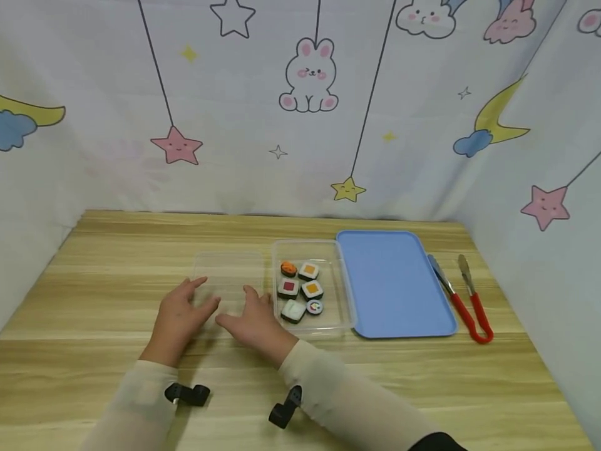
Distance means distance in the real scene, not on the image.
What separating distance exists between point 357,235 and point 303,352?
1.303 ft

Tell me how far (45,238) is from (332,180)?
64.8 centimetres

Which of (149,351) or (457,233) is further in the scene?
(457,233)

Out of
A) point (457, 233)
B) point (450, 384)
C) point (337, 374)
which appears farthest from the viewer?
point (457, 233)

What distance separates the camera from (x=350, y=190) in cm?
77.0

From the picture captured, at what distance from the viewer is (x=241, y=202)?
785 millimetres

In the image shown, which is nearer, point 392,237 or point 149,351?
point 149,351

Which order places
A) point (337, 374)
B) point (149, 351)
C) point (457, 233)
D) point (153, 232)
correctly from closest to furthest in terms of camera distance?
point (337, 374), point (149, 351), point (153, 232), point (457, 233)

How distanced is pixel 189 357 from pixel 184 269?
0.199 metres

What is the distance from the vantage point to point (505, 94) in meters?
0.603

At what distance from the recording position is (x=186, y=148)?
0.672m

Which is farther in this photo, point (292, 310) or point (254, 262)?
point (254, 262)

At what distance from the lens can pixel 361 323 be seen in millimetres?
602

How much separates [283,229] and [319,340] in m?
0.310

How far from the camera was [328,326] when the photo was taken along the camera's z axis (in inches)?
23.84

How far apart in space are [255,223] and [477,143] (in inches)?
22.19

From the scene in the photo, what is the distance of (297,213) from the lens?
2.711 ft

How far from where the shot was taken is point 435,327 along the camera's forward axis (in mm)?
608

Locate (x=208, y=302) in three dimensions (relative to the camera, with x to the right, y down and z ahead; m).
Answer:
(-0.167, 0.156, 0.567)

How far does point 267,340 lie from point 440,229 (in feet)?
2.006

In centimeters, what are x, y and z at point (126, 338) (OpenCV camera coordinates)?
(-30.2, 21.8, 54.3)

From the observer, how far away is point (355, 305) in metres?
0.623

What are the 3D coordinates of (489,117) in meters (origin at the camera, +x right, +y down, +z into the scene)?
(0.400, -0.253, 0.636)
